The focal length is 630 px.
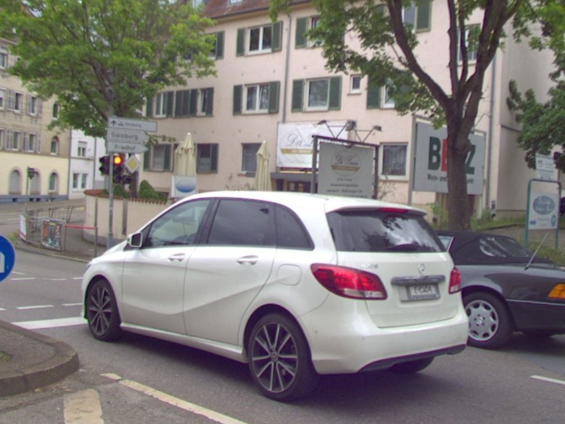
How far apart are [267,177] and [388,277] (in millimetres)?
21819

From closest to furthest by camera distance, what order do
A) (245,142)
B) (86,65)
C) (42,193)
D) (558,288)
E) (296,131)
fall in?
(558,288)
(86,65)
(296,131)
(245,142)
(42,193)

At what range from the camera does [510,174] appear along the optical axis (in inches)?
952

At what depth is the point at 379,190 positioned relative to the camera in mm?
17179

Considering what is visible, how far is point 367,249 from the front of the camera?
456cm

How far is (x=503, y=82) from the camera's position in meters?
23.5

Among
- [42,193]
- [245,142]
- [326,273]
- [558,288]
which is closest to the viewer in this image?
[326,273]

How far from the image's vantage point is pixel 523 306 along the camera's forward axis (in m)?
7.04

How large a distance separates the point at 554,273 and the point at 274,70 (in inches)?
981

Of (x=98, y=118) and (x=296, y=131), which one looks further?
(x=296, y=131)

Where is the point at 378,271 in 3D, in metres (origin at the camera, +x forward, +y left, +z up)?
(4.53, -0.68, -0.41)

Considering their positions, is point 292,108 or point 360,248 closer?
point 360,248

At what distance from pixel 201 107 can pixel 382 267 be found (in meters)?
30.5

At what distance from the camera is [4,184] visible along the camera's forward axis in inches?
1975

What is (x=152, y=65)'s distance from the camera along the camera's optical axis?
24.4 meters

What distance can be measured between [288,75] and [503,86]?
1031cm

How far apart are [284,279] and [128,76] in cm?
1908

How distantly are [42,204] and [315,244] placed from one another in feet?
179

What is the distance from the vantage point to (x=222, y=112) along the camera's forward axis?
3270 cm

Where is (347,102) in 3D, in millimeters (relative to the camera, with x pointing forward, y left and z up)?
(27669, -2857, 4647)

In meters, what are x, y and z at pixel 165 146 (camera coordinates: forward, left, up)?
(31.13, 5.81, 3.16)

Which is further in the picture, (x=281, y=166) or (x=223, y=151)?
(x=223, y=151)

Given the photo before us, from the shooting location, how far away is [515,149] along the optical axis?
80.2 ft
